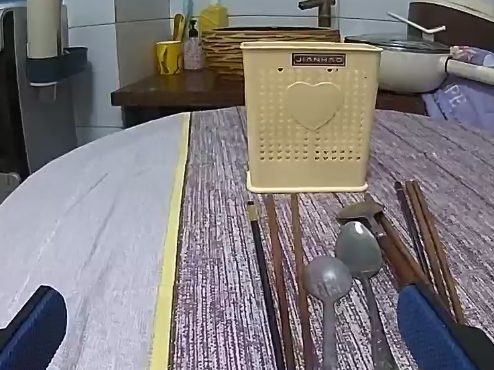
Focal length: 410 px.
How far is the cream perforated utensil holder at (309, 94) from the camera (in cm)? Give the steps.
Actual size ≈ 12.9 cm
Opposite edges: (247, 117), (373, 117)
Size in the image = 373 − 247 = 126 px
Depth = focal length × actual size / size in the image = 410 × 12.9 / 126 = 42.0 cm
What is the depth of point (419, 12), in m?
1.037
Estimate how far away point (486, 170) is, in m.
0.473
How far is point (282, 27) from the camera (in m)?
1.222
